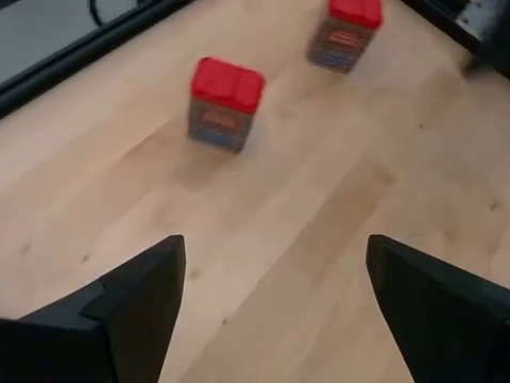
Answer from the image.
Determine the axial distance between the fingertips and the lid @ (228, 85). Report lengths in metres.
approx. 0.229 metres
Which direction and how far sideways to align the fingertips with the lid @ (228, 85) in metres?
left: 0.023 metres
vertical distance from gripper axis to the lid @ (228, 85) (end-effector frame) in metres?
up: 0.042 metres
